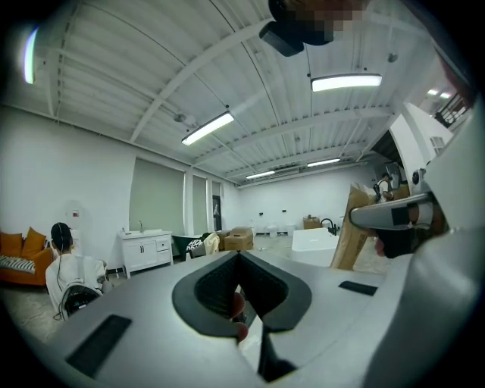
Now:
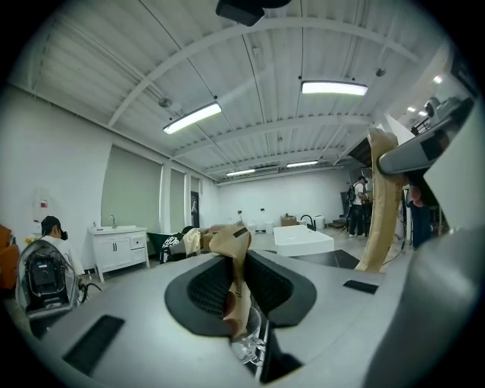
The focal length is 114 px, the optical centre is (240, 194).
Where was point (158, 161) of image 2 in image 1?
[180, 169]
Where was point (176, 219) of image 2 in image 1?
[199, 222]
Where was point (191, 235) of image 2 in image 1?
[210, 239]
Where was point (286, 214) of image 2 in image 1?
[309, 216]
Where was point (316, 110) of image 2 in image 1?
[331, 106]
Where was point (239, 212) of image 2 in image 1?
[261, 214]
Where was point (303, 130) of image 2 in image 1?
[320, 128]
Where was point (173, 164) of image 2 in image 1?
[194, 171]
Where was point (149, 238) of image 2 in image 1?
[174, 240]
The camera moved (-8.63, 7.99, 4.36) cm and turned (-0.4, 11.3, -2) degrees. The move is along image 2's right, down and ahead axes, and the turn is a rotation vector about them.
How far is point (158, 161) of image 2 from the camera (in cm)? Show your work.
Same point in image 1: (180, 169)
Lens distortion: too large to triangulate
Depth by eye ≈ 274.9 cm
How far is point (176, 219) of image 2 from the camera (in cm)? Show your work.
Same point in image 1: (199, 222)
Lens distortion: too large to triangulate
Depth by eye ≈ 334.6 cm
